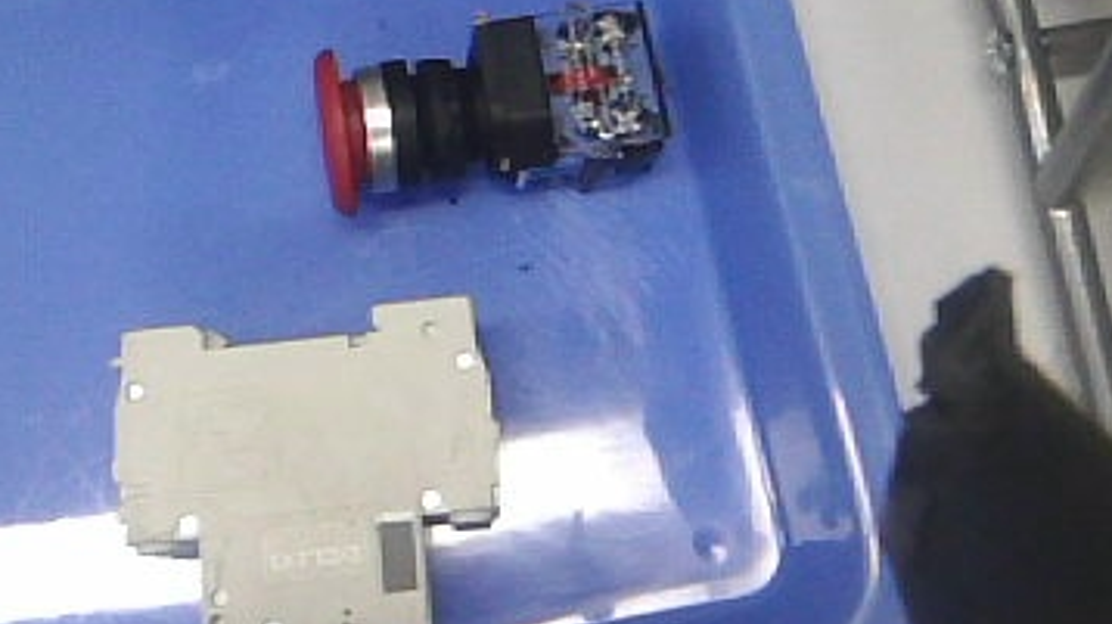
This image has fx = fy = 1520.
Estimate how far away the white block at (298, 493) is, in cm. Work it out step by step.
Physical size ≈ 7.5 cm
Endpoints: (118, 513), (498, 473)
Size in the image = sqrt((498 - 118)^2 + (513 - 473)^2) = 382 px
Distance = focal length * physical size / size in the image = 1520 * 7.5 / 382 = 29.8 cm
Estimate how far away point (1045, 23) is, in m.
0.356
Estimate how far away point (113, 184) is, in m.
0.360
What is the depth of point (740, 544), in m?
0.325
